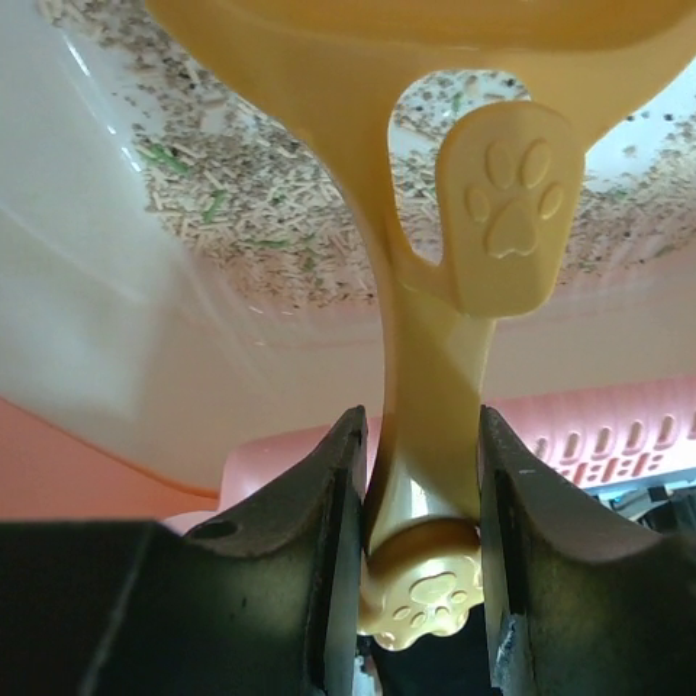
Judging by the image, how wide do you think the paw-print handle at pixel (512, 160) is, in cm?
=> 2.2 centimetres
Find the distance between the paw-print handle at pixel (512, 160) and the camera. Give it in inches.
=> 3.3 inches
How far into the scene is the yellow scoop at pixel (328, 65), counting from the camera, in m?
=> 0.083 metres
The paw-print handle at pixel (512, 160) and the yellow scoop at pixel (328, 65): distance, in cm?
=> 3.1 centimetres
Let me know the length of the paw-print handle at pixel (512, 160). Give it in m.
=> 0.034 metres
